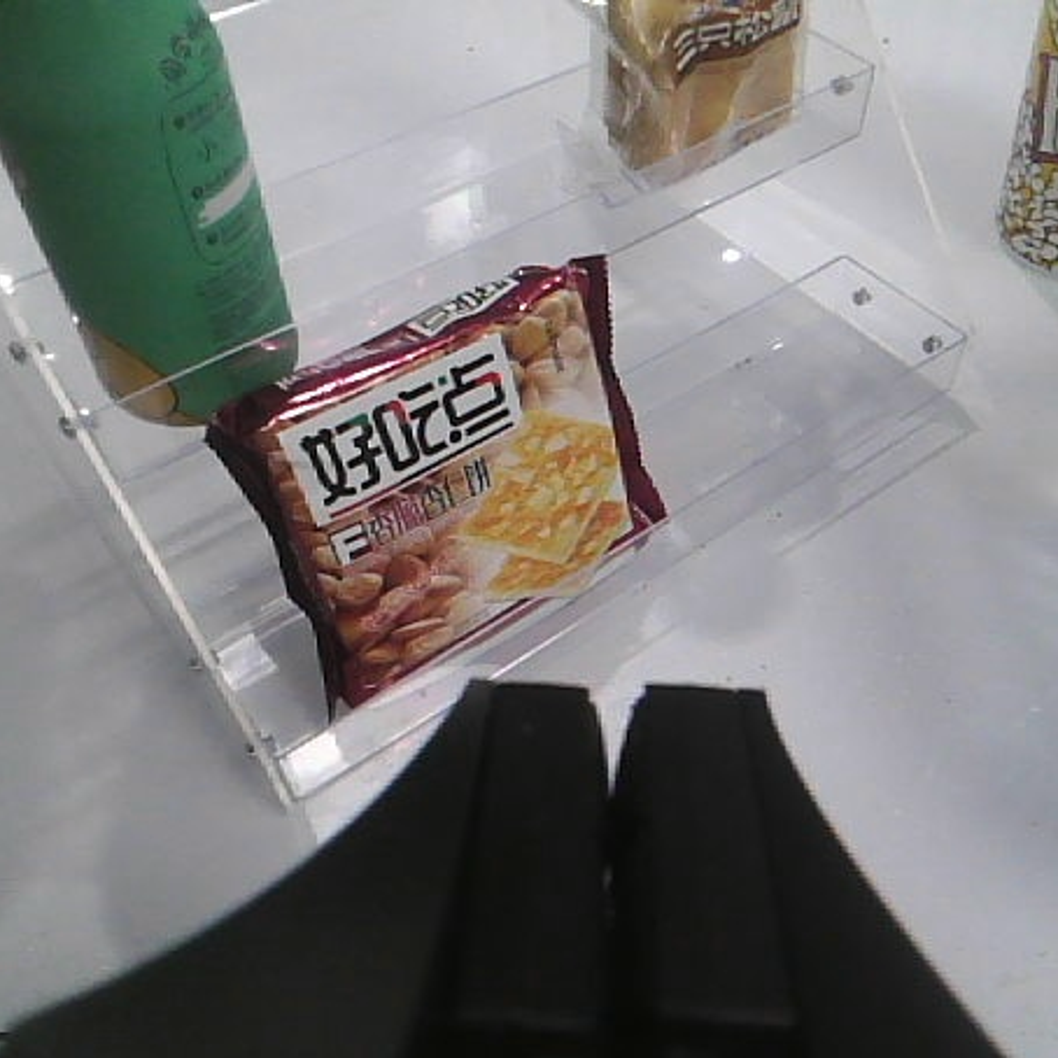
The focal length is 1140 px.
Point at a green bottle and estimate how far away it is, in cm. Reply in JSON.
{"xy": [106, 94], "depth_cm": 29.5}
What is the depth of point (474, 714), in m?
0.106
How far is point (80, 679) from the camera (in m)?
0.432
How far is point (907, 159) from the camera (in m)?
0.666
